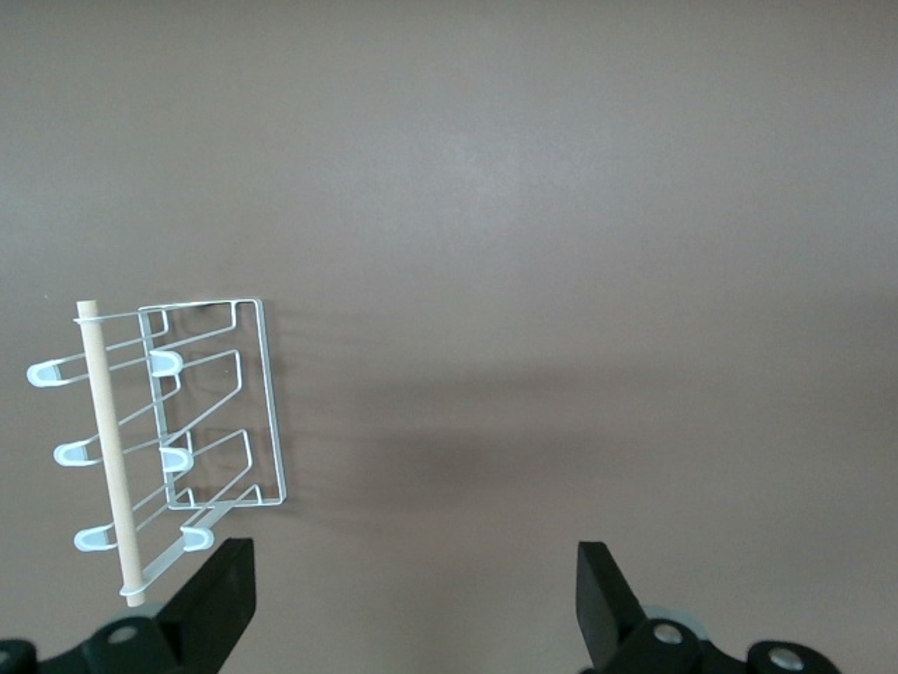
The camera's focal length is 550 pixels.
remaining fingertip advance to the pale wooden dowel @ (111,450) = 25.4cm
end effector lateral offset to the pale wooden dowel @ (111,450) = 25.7cm left
